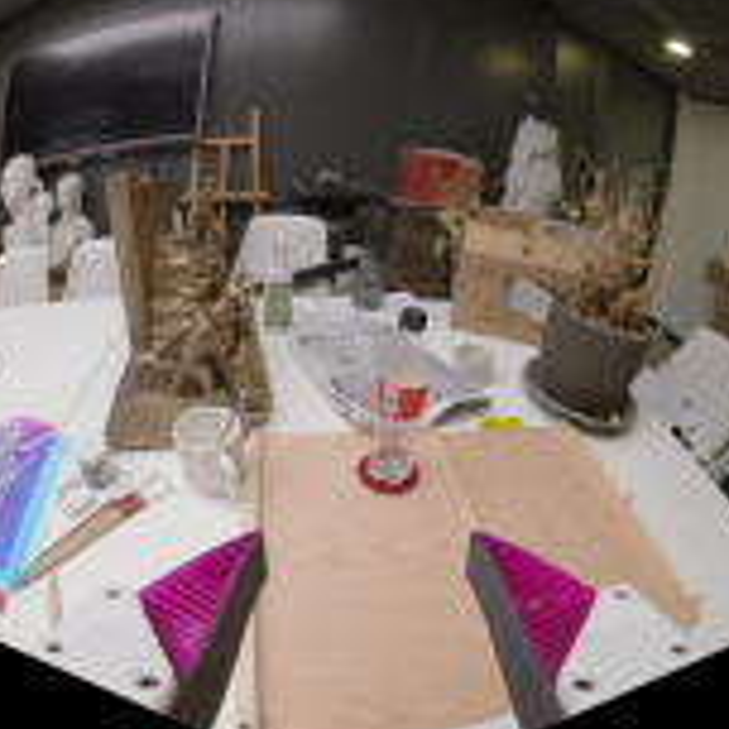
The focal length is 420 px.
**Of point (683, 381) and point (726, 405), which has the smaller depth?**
point (726, 405)

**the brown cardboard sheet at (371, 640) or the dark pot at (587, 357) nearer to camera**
brown cardboard sheet

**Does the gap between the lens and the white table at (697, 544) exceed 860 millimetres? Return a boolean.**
false

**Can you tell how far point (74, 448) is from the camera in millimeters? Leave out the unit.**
462

